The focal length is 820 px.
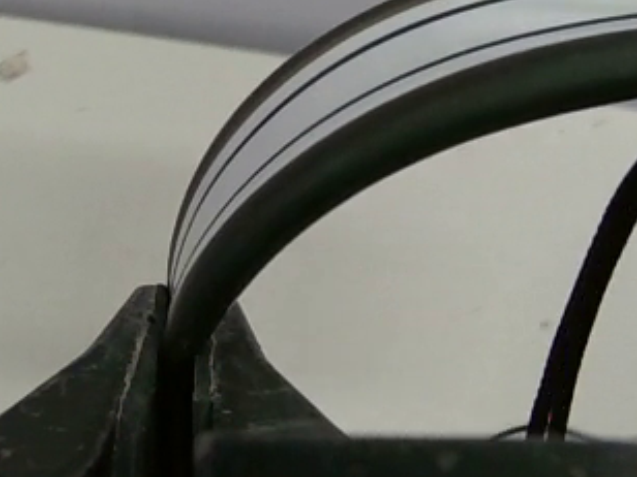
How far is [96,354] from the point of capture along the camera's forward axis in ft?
0.35

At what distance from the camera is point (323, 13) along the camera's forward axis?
675mm

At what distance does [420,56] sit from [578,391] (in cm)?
54.6

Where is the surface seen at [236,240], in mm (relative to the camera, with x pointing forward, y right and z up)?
(105, -11, 0)

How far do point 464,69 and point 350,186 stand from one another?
0.02 metres

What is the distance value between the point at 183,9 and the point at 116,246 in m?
0.22

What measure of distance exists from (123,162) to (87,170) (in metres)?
0.03

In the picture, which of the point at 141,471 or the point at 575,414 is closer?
the point at 141,471

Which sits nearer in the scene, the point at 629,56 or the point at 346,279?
the point at 629,56

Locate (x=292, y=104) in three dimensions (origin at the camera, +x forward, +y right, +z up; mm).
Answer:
(111, -4, 18)

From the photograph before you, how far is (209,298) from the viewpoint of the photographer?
0.11 meters

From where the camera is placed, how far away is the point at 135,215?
590mm

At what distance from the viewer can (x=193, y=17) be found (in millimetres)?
679

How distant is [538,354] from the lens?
1.999ft

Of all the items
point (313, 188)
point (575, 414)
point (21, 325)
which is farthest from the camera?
point (575, 414)

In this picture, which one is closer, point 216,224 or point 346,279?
point 216,224

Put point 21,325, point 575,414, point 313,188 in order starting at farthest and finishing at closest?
point 575,414 > point 21,325 > point 313,188

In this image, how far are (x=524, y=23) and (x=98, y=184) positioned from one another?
1.736ft

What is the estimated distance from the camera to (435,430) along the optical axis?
1.881ft

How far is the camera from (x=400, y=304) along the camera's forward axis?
604 millimetres

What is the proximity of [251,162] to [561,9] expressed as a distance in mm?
43

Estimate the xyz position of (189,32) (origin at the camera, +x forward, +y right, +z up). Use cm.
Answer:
(69.9, -11.3, 18.1)

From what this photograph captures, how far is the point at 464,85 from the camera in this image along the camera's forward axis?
0.314 ft
